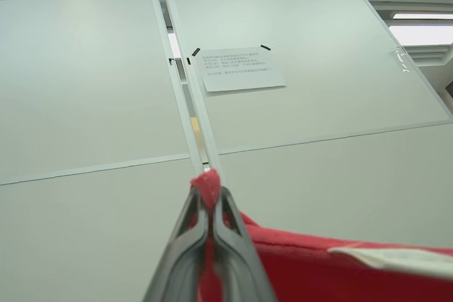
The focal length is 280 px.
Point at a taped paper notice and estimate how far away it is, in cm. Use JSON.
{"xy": [237, 69], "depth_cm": 91.6}
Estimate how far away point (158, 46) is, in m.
0.894
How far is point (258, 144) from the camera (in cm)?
87.1
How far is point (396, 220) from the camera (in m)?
0.841
